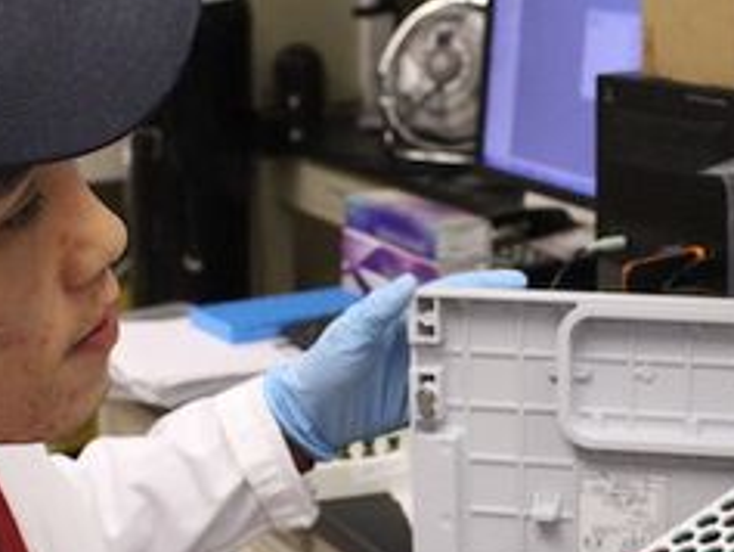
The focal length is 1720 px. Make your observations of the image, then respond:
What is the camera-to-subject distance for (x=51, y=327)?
969 millimetres

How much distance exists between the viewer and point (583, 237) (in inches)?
88.6

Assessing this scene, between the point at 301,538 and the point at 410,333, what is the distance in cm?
68

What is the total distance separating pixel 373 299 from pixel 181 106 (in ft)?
5.73

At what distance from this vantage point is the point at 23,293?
95 centimetres

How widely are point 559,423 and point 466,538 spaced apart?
0.41 feet

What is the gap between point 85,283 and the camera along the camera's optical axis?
0.99 meters

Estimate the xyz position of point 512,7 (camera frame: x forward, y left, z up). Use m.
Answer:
(2.37, -0.20, 0.37)

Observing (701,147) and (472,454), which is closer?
(472,454)

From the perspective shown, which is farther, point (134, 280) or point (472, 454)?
point (134, 280)

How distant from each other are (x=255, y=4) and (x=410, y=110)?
30.3 inches

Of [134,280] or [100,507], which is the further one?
[134,280]

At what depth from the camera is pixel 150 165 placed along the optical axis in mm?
3219

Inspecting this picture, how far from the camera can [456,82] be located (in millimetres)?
2773

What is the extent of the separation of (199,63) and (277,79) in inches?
7.1

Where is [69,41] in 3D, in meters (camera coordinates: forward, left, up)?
(0.92, 0.16, 0.12)

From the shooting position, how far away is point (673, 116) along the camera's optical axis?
1.60 meters

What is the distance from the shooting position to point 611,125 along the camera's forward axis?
167cm

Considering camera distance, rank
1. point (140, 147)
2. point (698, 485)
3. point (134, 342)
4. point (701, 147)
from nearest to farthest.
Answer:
point (698, 485), point (701, 147), point (134, 342), point (140, 147)

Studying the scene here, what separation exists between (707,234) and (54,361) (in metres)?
0.72

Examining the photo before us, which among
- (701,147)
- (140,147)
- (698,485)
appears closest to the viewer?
(698,485)

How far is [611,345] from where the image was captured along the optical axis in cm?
127

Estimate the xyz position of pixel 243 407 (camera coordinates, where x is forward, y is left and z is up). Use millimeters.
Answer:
(1484, 106, -114)
